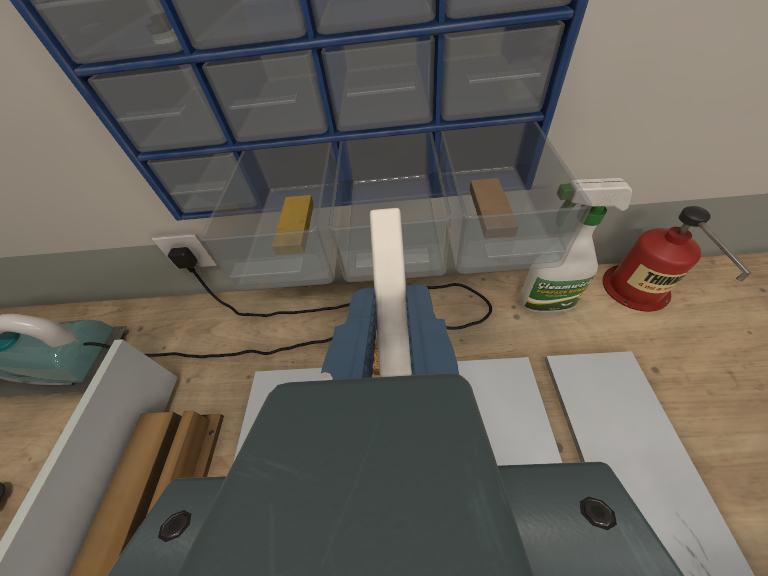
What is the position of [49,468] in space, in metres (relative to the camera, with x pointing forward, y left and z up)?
(0.378, 0.391, -0.211)

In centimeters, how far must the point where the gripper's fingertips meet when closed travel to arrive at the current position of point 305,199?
21.2

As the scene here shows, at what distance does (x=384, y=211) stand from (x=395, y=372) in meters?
0.080

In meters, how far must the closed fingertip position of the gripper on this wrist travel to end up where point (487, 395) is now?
0.422

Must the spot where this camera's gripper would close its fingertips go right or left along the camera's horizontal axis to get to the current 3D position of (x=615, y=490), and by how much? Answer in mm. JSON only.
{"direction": "right", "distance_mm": 33}

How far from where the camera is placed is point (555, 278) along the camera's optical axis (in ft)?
1.765

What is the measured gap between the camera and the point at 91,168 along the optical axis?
1.620 feet

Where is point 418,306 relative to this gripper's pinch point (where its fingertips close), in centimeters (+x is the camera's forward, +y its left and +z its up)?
(-2.8, -1.1, -0.1)

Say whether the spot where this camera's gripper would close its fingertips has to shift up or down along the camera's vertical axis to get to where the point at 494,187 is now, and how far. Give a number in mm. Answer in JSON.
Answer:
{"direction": "up", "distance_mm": 106}

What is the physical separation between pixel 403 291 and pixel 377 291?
1.3cm

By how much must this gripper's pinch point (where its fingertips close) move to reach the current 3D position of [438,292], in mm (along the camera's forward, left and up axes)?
(505, -110, -3)

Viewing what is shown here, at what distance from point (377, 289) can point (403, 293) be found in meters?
0.013

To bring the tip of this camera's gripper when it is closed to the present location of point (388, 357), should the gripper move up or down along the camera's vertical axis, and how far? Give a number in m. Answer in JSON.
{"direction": "down", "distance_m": 0.027}

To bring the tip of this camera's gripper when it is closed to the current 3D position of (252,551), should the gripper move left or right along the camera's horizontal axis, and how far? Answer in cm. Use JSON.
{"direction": "left", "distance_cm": 1.6}

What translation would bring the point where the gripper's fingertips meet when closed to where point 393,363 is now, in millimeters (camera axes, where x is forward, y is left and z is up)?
(-11, -1, -30)

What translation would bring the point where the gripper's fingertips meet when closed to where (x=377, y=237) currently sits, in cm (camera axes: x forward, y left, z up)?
(-0.5, 0.7, 3.2)

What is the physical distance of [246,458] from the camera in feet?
0.125

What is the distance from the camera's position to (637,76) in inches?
16.12

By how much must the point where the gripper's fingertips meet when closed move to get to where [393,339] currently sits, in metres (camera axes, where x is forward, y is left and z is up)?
(-0.010, -0.001, -0.018)

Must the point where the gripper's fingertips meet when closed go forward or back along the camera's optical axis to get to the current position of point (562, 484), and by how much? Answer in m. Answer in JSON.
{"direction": "back", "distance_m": 0.115}
